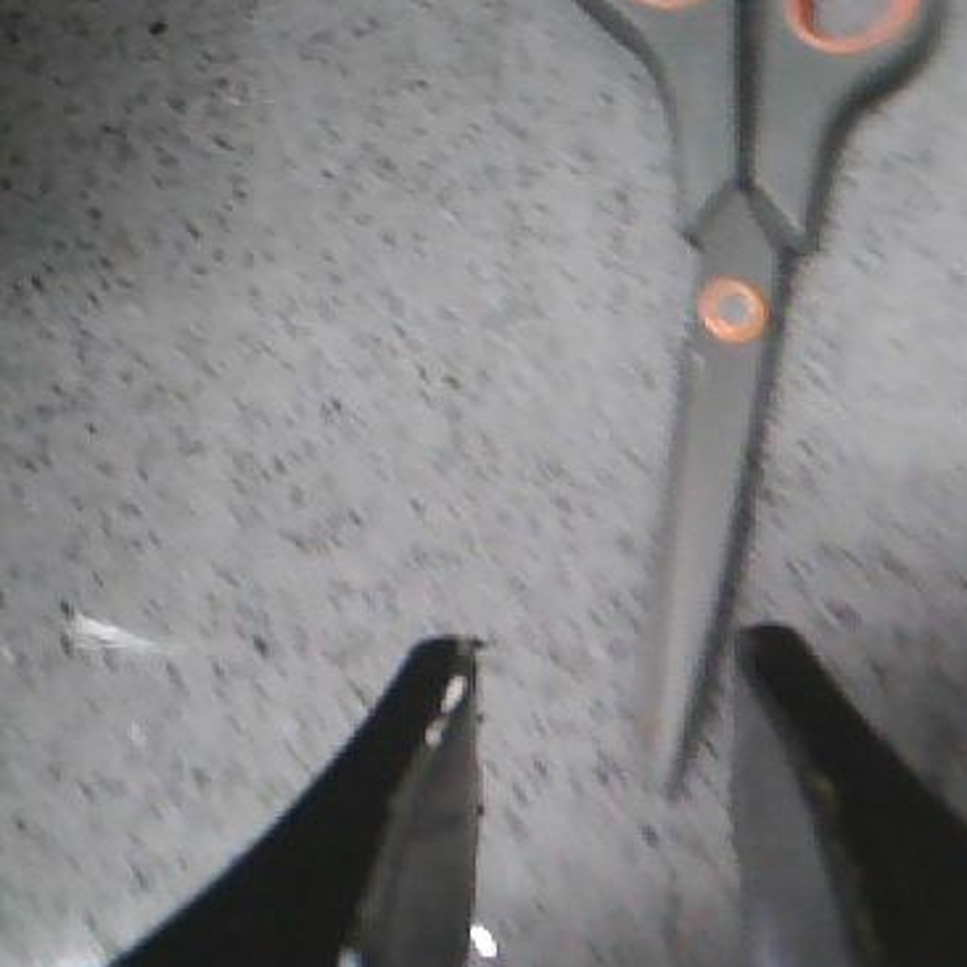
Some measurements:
In image space, the end effector points at the scissors after moving up.
Looking down the gripper's axis, the fingertips are behind the scissors by 5.8 inches.
The TCP must translate sideways to align with the scissors, by 1.3 inches right.
